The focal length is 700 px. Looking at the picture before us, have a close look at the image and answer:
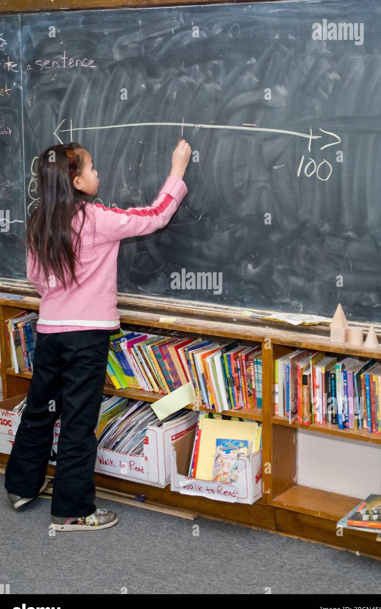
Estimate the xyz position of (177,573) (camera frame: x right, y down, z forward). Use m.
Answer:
(-0.05, 1.00, 2.60)

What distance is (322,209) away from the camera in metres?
2.68

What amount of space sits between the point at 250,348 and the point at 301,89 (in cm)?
107

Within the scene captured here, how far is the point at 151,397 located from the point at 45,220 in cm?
90

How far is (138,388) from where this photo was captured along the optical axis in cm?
316

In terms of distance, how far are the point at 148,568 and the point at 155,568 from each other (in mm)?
26

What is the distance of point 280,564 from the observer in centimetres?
265

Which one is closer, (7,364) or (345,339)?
(345,339)

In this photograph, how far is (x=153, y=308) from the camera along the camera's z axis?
312 centimetres

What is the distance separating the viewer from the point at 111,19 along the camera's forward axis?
307 centimetres

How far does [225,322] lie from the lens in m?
2.92

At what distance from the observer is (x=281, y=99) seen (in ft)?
8.83

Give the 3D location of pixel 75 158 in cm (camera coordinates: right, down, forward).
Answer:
(-45, -58, 277)

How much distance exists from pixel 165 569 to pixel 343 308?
3.95 feet

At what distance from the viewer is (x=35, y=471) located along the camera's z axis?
309cm

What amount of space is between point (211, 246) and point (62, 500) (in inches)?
48.6

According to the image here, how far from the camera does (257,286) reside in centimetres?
288

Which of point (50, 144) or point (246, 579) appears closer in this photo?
point (246, 579)

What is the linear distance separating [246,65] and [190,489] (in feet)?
5.62

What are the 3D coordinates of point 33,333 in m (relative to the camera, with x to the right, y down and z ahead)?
(-0.77, 0.14, 3.43)
